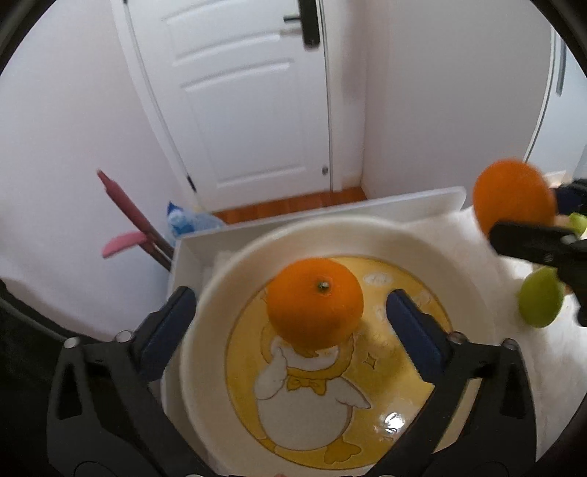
Compute the depth of the spot at (230, 291) in camera coordinates.
approx. 6 inches
Between the spot at (373, 212) and the spot at (426, 175), which is at greater depth?
the spot at (426, 175)
Length of the straight line joining the spot at (439, 319) and the spot at (230, 291)?
approx. 6 inches
depth check: the spot at (435, 103) vs the spot at (439, 319), which is farther
the spot at (435, 103)
